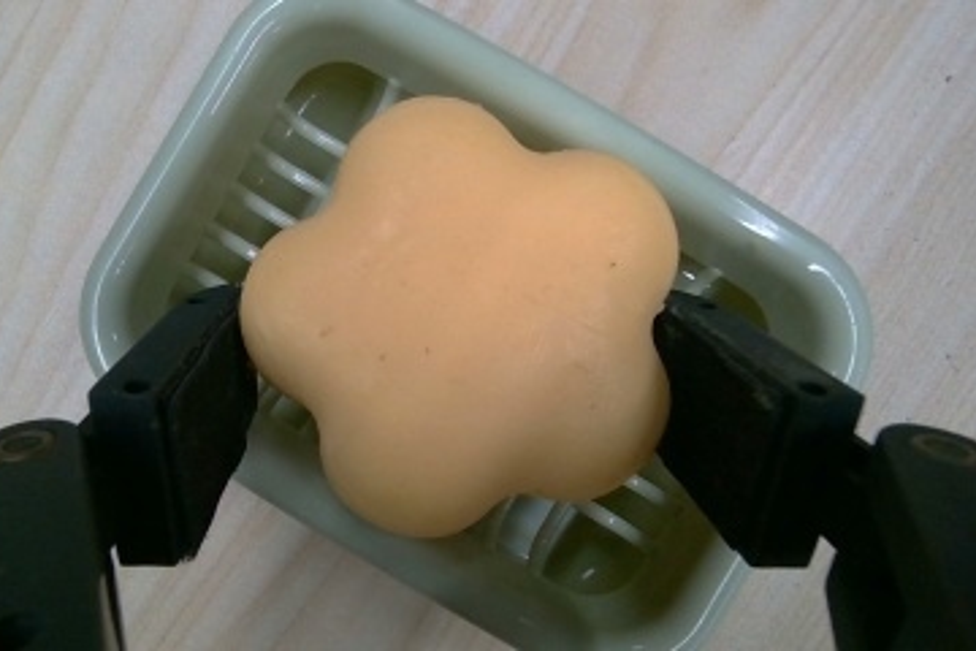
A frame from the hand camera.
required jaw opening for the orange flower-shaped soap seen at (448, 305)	6.2 centimeters
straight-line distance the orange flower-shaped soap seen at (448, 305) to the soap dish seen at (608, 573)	7.1 centimeters
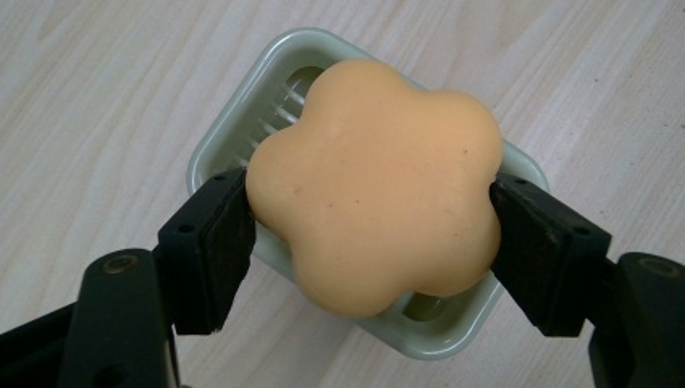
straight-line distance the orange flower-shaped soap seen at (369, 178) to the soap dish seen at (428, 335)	7.4 centimeters
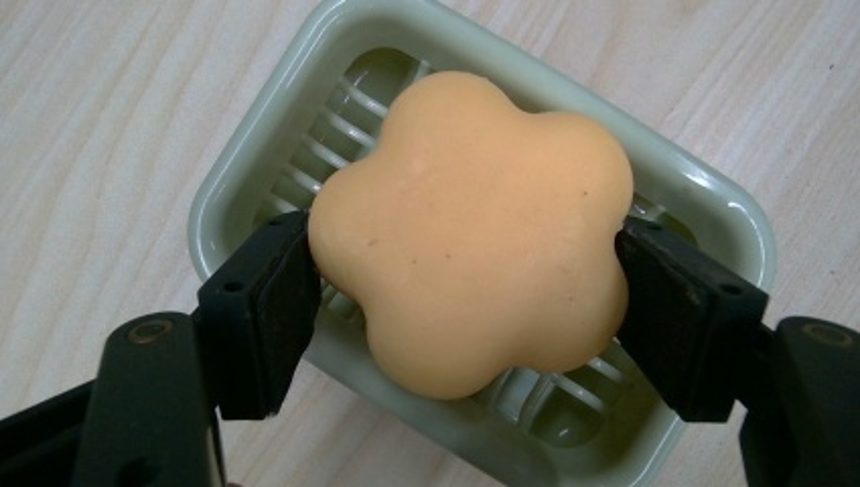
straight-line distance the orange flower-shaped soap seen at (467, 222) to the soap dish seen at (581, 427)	7.1 centimeters
